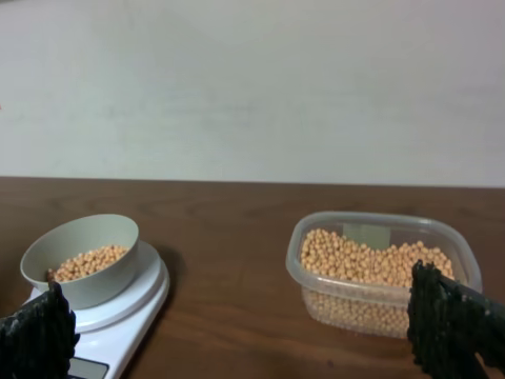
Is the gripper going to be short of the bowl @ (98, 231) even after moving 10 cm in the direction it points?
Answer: yes
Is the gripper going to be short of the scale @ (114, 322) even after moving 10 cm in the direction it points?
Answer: yes
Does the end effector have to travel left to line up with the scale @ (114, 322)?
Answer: yes
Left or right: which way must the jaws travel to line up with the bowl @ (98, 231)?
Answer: left
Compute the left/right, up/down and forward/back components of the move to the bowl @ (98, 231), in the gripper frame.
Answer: 15.8 cm left, 14.5 cm down, 27.6 cm forward
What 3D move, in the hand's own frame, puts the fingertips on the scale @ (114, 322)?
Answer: 11.4 cm left, 18.8 cm down, 17.6 cm forward
